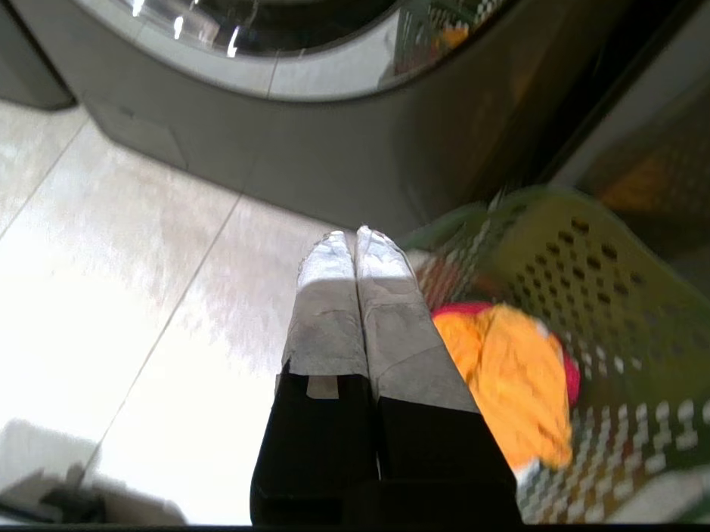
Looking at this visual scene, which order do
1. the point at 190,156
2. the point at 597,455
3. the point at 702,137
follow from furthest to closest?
the point at 190,156, the point at 597,455, the point at 702,137

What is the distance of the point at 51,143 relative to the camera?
854 mm

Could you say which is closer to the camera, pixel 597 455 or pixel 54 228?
pixel 597 455

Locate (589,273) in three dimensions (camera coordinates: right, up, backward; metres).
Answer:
(0.269, -0.008, -0.590)

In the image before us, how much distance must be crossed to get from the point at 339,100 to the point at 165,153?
384mm

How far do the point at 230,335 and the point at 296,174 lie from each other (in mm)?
268

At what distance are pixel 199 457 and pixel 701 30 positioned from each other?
28.14 inches

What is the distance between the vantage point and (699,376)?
52.6 cm

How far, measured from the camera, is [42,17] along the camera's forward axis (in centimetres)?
58.2

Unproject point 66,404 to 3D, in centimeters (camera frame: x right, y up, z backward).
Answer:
(-42.8, -20.6, -69.9)

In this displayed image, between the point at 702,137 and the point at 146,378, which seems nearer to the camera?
the point at 702,137

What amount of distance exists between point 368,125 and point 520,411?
0.379m

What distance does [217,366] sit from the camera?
2.422 ft

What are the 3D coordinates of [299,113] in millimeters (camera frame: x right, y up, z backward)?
(-66, 182, -582)

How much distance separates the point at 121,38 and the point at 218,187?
315mm

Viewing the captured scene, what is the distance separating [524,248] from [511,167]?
0.105 meters

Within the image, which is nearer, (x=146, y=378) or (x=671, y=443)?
(x=671, y=443)

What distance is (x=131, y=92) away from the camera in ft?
2.170

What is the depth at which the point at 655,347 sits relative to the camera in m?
0.571

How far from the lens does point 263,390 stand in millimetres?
733

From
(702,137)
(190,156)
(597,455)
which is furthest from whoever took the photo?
(190,156)

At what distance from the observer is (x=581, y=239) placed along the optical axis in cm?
56.7

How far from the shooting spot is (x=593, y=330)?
640 mm
